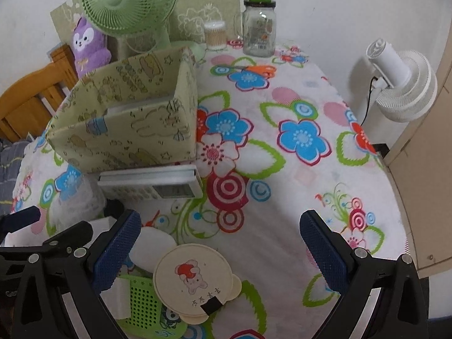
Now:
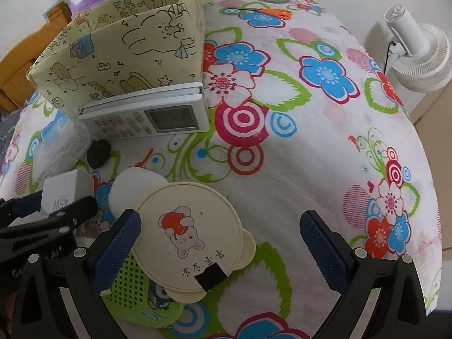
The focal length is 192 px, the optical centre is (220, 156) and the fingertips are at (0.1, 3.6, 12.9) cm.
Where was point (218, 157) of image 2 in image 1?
[209, 219]
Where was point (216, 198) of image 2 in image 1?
[214, 254]
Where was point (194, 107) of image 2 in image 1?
[190, 185]
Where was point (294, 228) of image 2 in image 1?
[267, 269]
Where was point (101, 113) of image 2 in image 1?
[118, 184]
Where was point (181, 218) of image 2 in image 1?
[190, 267]
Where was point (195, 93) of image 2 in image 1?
[191, 175]
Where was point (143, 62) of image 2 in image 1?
[148, 142]
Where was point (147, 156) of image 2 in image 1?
[155, 216]
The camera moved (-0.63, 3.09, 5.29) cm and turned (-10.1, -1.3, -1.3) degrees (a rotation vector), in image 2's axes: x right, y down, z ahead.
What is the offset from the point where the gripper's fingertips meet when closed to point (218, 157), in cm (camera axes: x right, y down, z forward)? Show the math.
Same point in image 1: (209, 219)
Lens distortion: too large to triangulate
Depth ~ 15.7 cm
Right of the camera = (x - centre x) * depth / focal length = (218 - 220) * 15.7 / 192 = -0.2 cm
Down from the camera = (y - centre y) * depth / focal length = (157 - 156) * 15.7 / 192 = 0.1 cm
From the fingertips = (right, down, depth) - fingertips = (-0.2, 0.1, 15.7) - (0.1, 3.6, 12.9) = (-0.3, -3.5, 2.8) cm
Between the fingers? no
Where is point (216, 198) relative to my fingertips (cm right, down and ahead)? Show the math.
Same point in image 1: (214, 254)
Lens distortion: too large to triangulate
Depth ~ 11.9 cm
Right of the camera = (x - centre x) * depth / focal length = (216 - 220) * 11.9 / 192 = -0.2 cm
Down from the camera = (y - centre y) * depth / focal length = (198 - 156) * 11.9 / 192 = 2.6 cm
From the fingertips = (right, down, depth) - fingertips = (-0.2, 2.6, 11.9) - (0.1, 3.6, 12.9) = (-0.3, -1.0, -1.0) cm
Between the fingers? maybe
